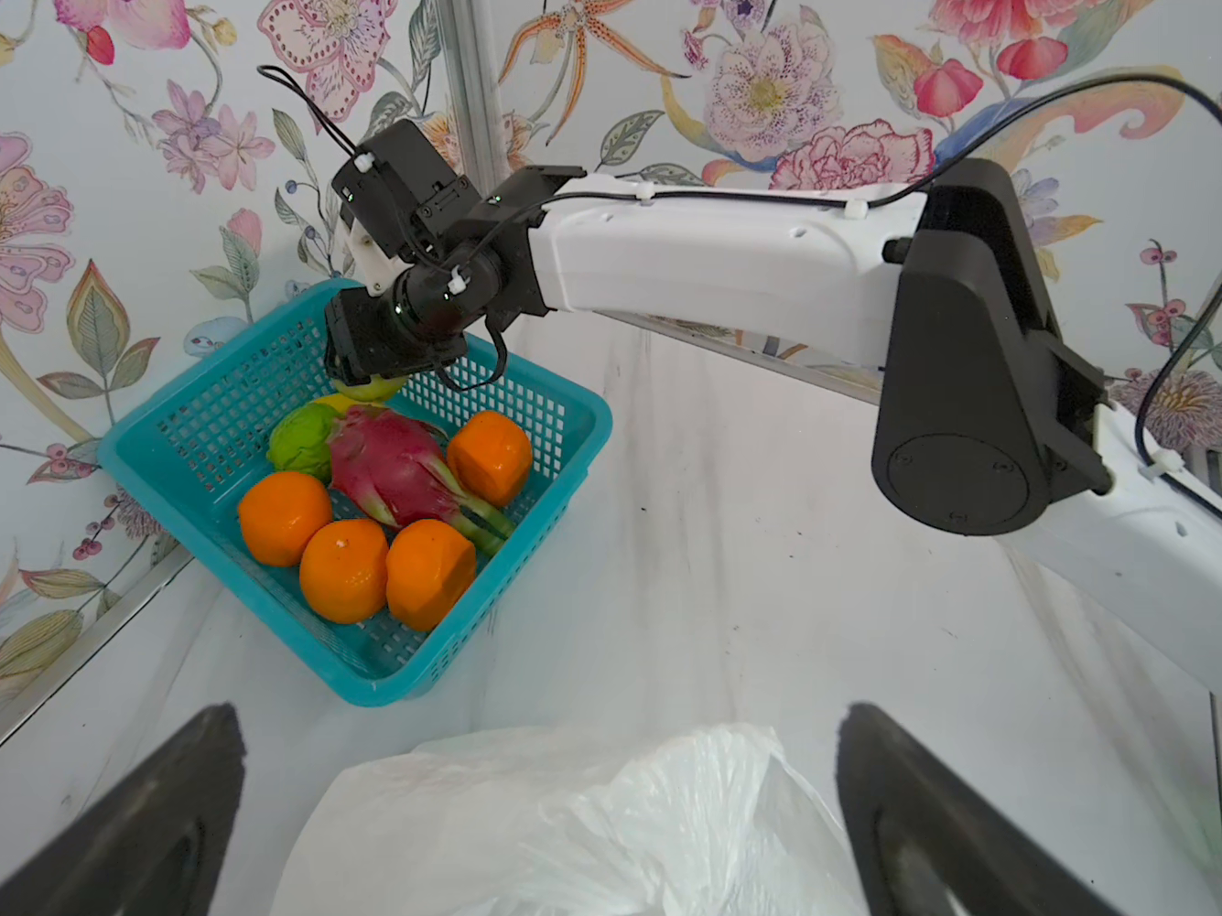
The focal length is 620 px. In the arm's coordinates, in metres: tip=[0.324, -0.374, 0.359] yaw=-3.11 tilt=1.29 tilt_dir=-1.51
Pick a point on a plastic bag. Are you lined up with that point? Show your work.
Plastic bag: at (574, 848)
Spot straight below the gripper: (575, 901)
Error right in the picture: about 0.001 m
Error up in the picture: about 0.009 m
Picture right, in the arm's axes = (cos(yaw), sin(yaw)) = (cos(-3.11), sin(-3.11)) = (-1.000, -0.032)
Picture up, in the arm's axes = (-sin(yaw), cos(yaw)) = (0.032, -1.000)
Move = error right * picture right + error up * picture up = 0.001 * (-1.000, -0.032) + 0.009 * (0.032, -1.000) = (-0.001, -0.009) m
Goal = tip + move = (0.324, -0.374) + (-0.001, -0.009) = (0.323, -0.383) m
Distance to move = sqrt((-0.001)^2 + (-0.009)^2) = 0.009 m
Lined up (within 0.02 m)? 0.009 < 0.02, so yes
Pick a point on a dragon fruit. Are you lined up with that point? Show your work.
Dragon fruit: at (394, 468)
Spot straight below the gripper: (575, 901)
Error right in the picture: about -0.135 m
Error up in the picture: about 0.284 m
Picture right, in the arm's axes = (cos(yaw), sin(yaw)) = (cos(-3.11), sin(-3.11)) = (-1.000, -0.032)
Picture up, in the arm's axes = (-sin(yaw), cos(yaw)) = (0.032, -1.000)
Move = error right * picture right + error up * picture up = -0.135 * (-1.000, -0.032) + 0.284 * (0.032, -1.000) = (0.144, -0.280) m
Goal = tip + move = (0.324, -0.374) + (0.144, -0.280) = (0.468, -0.654) m
Distance to move = sqrt(0.144^2 + (-0.280)^2) = 0.315 m
Lined up (within 0.02 m)? 0.315 >= 0.02, so no
